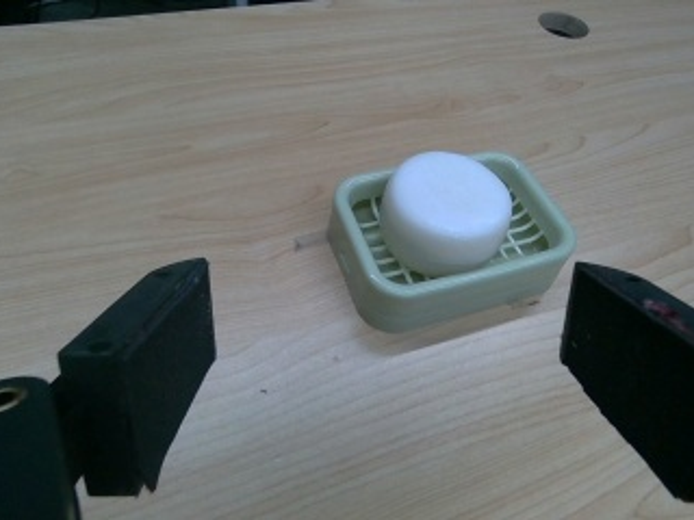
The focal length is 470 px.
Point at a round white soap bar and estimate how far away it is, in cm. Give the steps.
Position in the image: (445, 213)
Endpoints: (380, 214), (510, 214)
Span in the image = 510 - 380 = 130 px
Actual span ≈ 6.4 cm
Depth = focal length × actual span / span in the image = 470 × 6.4 / 130 = 23.1 cm
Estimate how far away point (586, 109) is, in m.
0.375
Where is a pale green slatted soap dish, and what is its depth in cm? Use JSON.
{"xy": [354, 252], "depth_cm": 23.7}
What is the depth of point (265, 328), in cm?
24.1
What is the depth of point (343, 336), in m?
0.242
